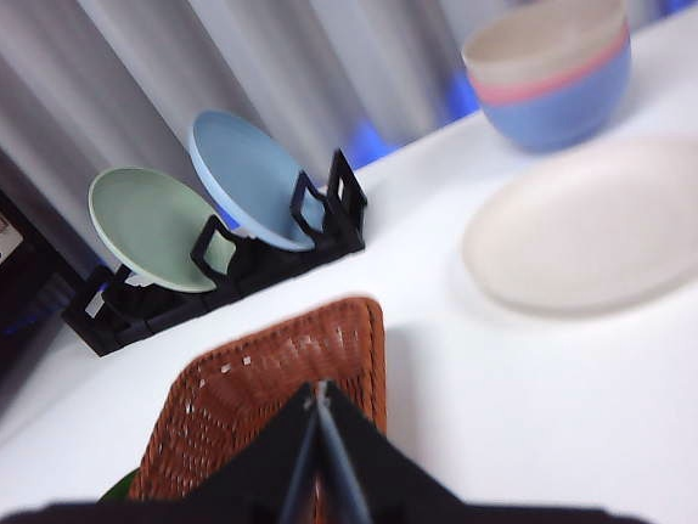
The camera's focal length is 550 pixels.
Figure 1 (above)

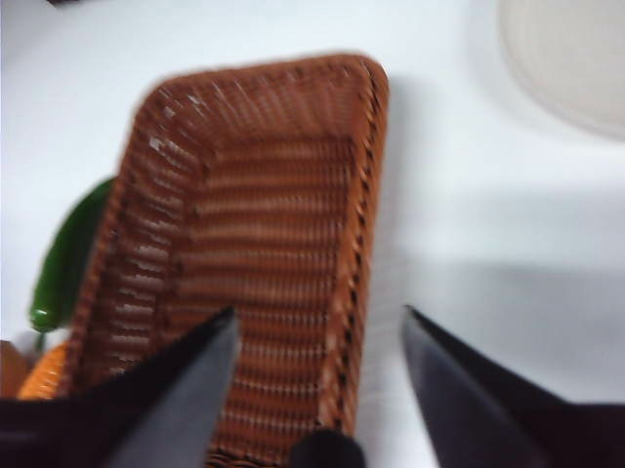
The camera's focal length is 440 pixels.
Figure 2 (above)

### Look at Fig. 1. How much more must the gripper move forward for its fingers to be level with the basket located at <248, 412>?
11.7 inches

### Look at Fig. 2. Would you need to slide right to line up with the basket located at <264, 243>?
no

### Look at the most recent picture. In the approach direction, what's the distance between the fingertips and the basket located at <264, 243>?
7.2 inches

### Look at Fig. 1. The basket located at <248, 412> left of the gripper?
yes

